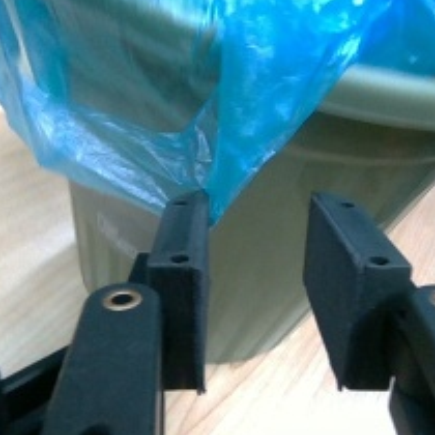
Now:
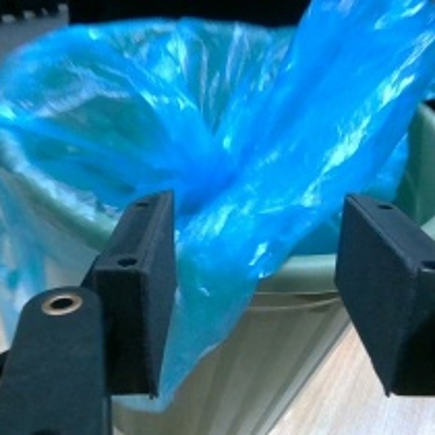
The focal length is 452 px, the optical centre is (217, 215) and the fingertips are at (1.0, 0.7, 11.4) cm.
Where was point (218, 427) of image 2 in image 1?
[221, 336]
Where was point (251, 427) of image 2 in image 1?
[255, 340]
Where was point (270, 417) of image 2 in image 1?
[276, 332]
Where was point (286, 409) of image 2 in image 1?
[294, 326]
